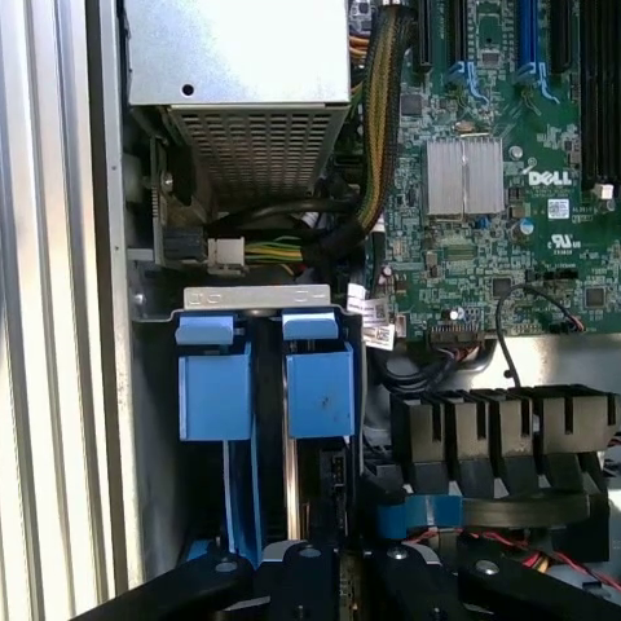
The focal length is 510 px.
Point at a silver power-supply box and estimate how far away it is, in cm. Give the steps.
Location: (246, 76)
Endpoints: (130, 102), (348, 102)
Size in pixels = 348 - 130 = 218 px
True size: about 6.1 cm
Depth = focal length * true size / size in pixels = 510 * 6.1 / 218 = 14.3 cm
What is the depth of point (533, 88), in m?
0.289
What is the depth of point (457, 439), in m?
0.222
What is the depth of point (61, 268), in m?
0.305
